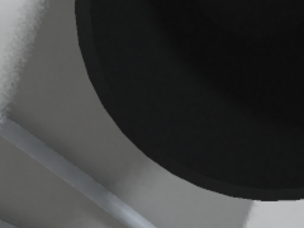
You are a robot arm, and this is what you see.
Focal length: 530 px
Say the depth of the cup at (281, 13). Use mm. 181 millimetres.
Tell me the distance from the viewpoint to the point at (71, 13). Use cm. 19.6 centimetres.
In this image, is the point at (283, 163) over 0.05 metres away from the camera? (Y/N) Y.
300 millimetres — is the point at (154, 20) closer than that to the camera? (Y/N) Y.
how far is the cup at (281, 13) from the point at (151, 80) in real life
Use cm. 7.5 centimetres.
